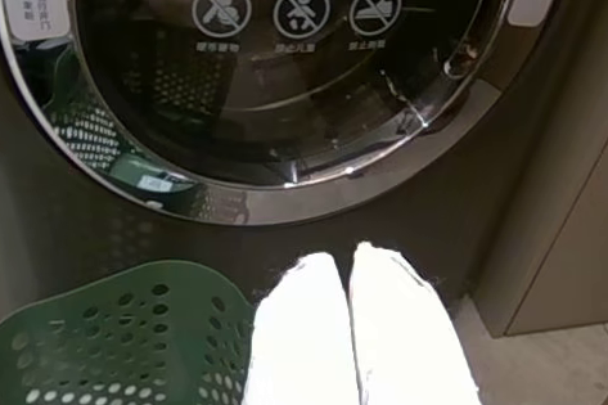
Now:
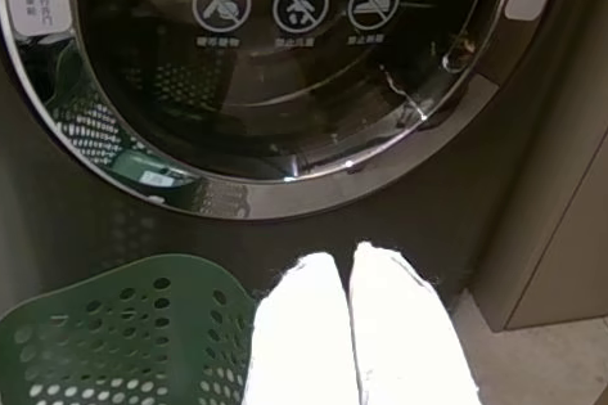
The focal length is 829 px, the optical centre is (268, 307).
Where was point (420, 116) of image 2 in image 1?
[422, 122]
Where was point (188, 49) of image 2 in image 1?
[187, 53]
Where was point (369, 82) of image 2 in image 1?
[370, 88]
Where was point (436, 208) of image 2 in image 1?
[436, 214]
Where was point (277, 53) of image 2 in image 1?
[277, 58]
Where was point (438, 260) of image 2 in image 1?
[439, 263]
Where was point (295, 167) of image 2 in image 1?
[294, 173]
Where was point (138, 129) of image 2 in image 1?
[136, 133]
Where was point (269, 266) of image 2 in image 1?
[268, 267]
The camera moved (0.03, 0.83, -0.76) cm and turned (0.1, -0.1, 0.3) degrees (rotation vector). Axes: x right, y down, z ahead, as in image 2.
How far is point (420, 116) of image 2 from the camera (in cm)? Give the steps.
In image 1: (422, 122)
Lens distortion: small
Without the rotation = (422, 122) rotated by (-0.1, 0.1, -0.3) degrees = (422, 123)
Disparity in y = 123 − 116 = 7 px, too small to triangulate
Estimated depth ≈ 87.5 cm
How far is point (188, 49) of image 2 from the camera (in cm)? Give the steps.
In image 1: (187, 53)
Lens distortion: small
Without the rotation = (187, 53) rotated by (-0.1, 0.1, -0.3) degrees = (187, 55)
Disparity in y = 55 − 49 = 6 px, too small to triangulate
Estimated depth ≈ 76.2 cm
